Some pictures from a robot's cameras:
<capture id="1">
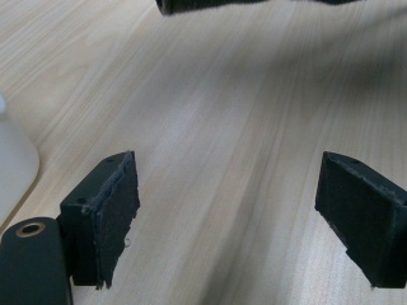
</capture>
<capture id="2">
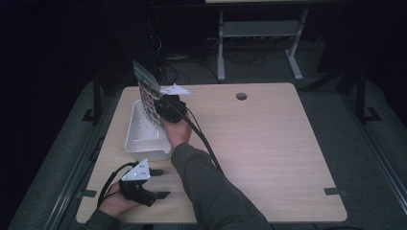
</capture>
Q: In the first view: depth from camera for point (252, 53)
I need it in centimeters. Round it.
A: 22 cm
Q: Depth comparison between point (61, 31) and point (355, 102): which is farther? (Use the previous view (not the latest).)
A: Point (61, 31)
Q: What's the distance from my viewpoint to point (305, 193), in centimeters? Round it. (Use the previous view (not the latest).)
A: 16 cm
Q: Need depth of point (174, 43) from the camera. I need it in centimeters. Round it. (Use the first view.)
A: 23 cm
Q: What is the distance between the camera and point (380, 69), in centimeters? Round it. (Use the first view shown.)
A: 21 cm
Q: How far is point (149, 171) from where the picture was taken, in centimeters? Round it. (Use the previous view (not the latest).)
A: 17 cm
